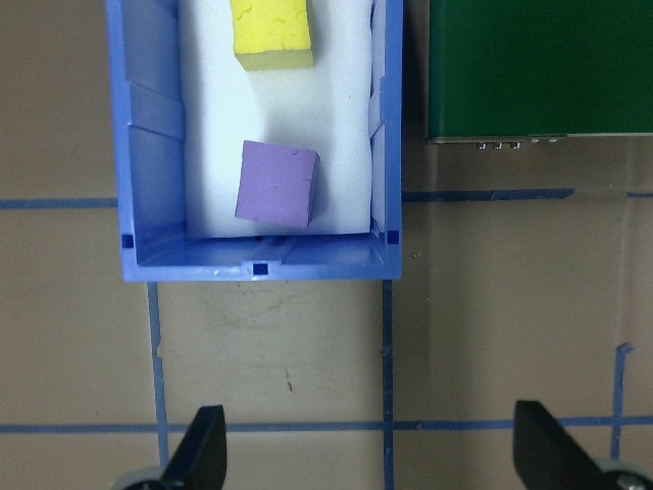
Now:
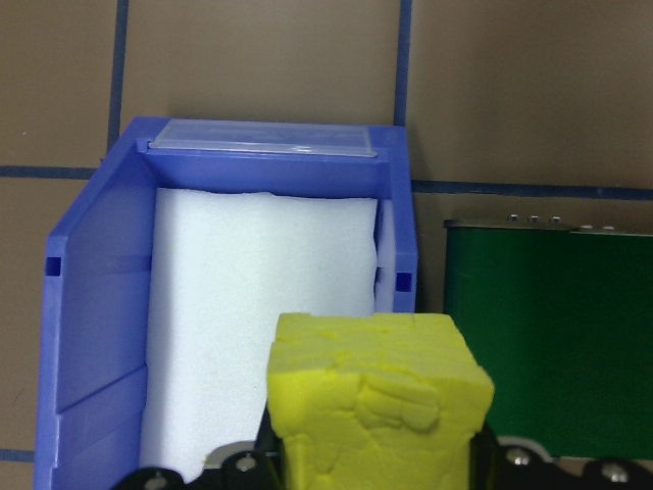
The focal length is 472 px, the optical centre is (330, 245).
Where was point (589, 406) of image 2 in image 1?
[549, 92]
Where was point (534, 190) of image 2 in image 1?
out of view
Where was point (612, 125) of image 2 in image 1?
out of view
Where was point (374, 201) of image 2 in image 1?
out of view
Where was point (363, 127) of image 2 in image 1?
out of view
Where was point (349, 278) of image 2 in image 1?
[348, 15]
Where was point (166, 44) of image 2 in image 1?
out of view
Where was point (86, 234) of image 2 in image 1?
out of view
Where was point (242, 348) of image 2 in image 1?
[261, 84]
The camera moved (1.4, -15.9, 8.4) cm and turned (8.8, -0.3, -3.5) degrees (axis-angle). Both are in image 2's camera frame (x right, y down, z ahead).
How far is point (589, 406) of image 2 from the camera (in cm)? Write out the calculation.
Same point in image 1: (549, 92)
Lens distortion: small
With the camera's turn undone = (549, 92) rotated by (-8.8, 0.3, 3.5) degrees = (551, 182)
Parallax in y = 182 - 406 = -224 px
Pixels from centre = 182 - 245 = -63 px
Depth = (focal length · move down - pixels from centre · move ahead) / parallax = (472 · (-15.9) - (-63) · 8.4) / (-224) = (-7504.8 - (-529.2)) / (-224) = -6975.6 / (-224) = 31.1 cm
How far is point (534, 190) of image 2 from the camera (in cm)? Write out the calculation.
Same point in image 1: out of view, so can't triangulate
Depth ≈ 38.3 cm
